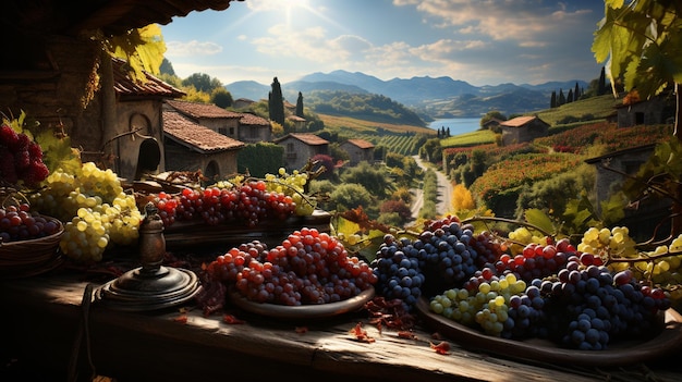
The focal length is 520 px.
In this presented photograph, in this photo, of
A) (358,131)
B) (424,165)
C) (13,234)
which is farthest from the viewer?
(358,131)

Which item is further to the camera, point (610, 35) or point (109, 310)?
point (610, 35)

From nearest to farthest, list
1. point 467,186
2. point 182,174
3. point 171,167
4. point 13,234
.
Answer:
point 13,234
point 182,174
point 171,167
point 467,186

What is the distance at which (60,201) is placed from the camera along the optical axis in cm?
186

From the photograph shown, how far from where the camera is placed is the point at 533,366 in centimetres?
100

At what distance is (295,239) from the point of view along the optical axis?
4.46 ft

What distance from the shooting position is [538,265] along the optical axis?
1.26 m

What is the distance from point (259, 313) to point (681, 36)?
139cm

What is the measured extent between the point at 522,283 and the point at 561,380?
268mm

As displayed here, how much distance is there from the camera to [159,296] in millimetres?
1299

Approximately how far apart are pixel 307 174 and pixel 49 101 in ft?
7.43

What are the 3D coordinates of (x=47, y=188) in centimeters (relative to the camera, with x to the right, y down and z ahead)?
(-106, -1, 186)

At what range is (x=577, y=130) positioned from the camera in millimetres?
33281

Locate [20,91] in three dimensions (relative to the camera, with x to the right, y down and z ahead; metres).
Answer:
(-1.91, -0.59, 3.07)

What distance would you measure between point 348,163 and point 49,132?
44733 millimetres

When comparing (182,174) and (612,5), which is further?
(182,174)

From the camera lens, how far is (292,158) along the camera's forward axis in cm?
3747

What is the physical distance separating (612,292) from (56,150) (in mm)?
1944

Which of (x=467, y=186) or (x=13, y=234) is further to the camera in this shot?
(x=467, y=186)

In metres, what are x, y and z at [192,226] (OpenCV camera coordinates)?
(-0.51, 0.12, 1.79)

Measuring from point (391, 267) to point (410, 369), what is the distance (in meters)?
0.40

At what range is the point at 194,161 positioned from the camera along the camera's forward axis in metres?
16.5

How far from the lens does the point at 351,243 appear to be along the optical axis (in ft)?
5.58
